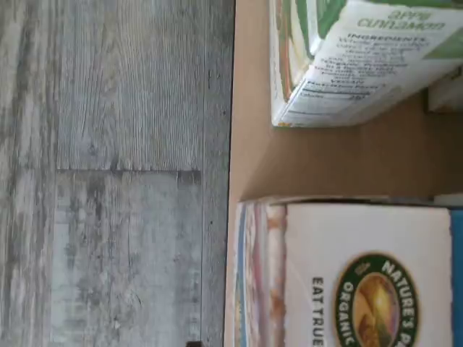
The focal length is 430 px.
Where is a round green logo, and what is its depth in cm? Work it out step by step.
Position in the image: (377, 310)
Edges: (335, 300), (417, 300)
Apparent span = 417 - 335 = 82 px
Actual span ~ 2.0 cm
Depth = focal length * actual span / apparent span = 430 * 2.0 / 82 = 10.5 cm
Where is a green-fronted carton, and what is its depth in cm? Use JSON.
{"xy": [348, 58], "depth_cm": 16.1}
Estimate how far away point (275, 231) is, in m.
0.112
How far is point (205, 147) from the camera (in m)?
0.396
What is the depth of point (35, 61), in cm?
40.5
